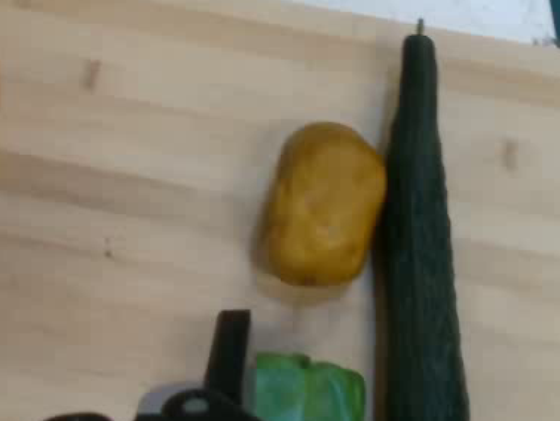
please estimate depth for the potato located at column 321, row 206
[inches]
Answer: I'd say 17.2 inches.
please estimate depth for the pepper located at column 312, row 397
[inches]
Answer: I'd say 15.0 inches.
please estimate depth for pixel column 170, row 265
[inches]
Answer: I'd say 18.4 inches.
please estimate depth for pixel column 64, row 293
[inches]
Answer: I'd say 18.1 inches.
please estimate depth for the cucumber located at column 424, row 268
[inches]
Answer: I'd say 17.3 inches.
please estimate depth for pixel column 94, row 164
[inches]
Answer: I'd say 19.4 inches.
